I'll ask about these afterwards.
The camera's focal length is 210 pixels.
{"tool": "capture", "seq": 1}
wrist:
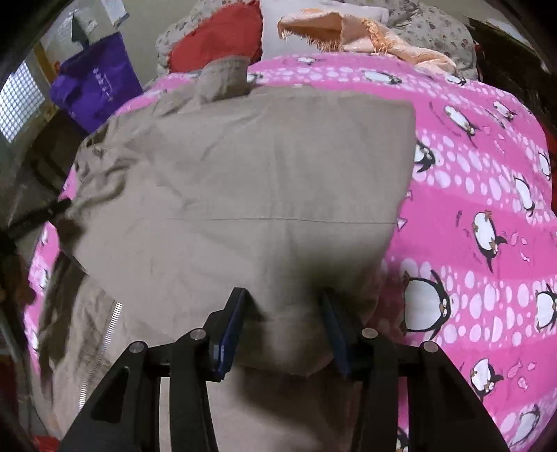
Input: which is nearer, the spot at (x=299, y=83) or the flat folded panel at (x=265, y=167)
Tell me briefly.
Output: The flat folded panel at (x=265, y=167), it seems.
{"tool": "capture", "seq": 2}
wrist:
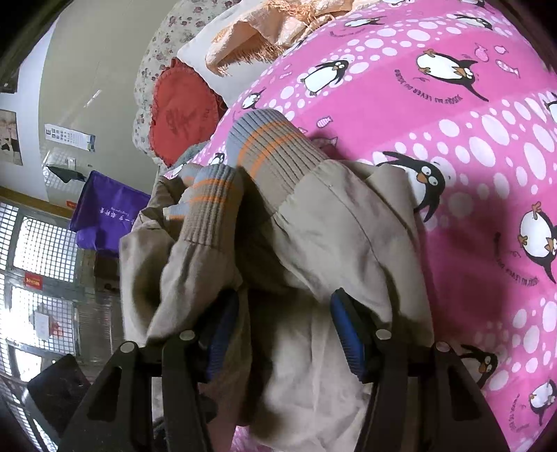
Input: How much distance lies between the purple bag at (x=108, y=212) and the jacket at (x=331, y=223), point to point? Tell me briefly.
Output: Roughly 74 centimetres.
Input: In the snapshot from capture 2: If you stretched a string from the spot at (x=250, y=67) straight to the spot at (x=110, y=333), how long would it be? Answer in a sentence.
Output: My estimate is 291 centimetres.
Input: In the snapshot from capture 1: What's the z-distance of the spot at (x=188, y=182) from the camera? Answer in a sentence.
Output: The spot at (x=188, y=182) sits about 15 centimetres away.
